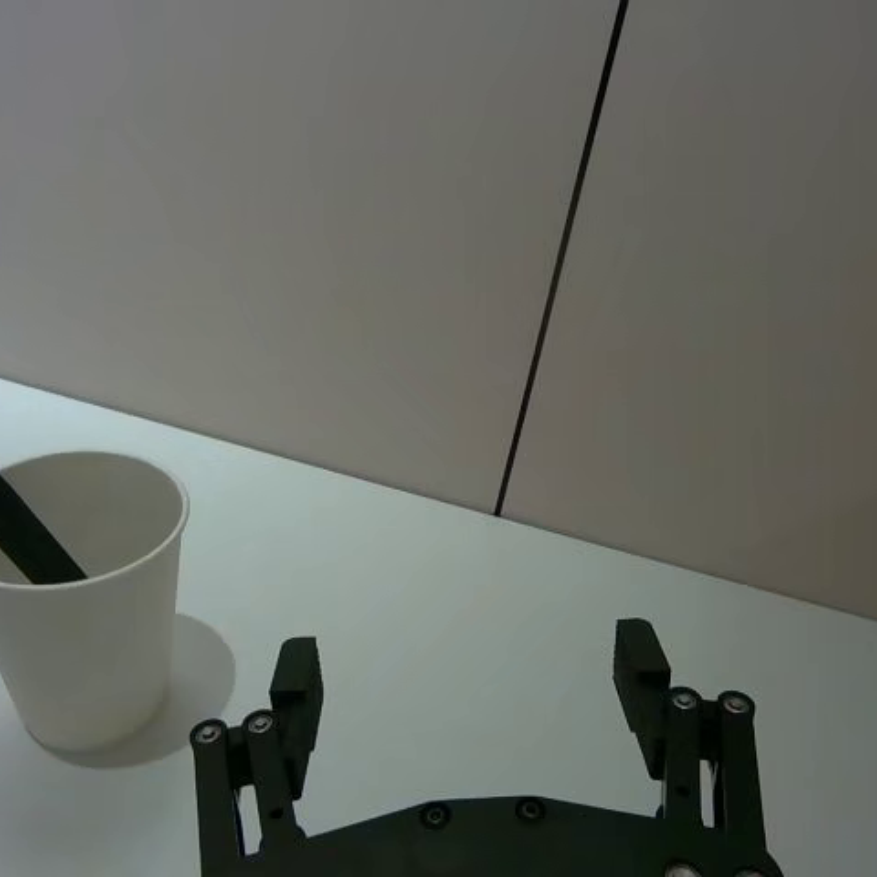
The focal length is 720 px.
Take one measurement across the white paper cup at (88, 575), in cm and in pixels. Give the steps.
True size ~ 12.7 cm
Edges: (31, 462), (156, 710)
Apparent size = sqrt((156 - 31)**2 + (710 - 462)**2) = 278 px
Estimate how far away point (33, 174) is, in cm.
46.1
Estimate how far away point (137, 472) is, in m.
0.318
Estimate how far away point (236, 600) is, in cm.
40.9
